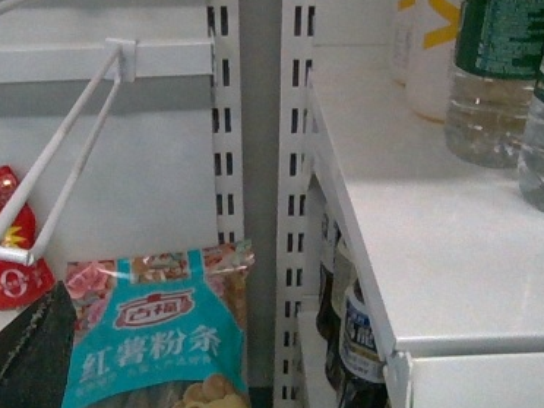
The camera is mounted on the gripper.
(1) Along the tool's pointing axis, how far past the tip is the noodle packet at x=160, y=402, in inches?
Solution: 9.2
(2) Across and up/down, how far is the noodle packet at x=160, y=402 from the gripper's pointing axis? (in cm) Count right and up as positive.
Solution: [-8.4, -31.4]
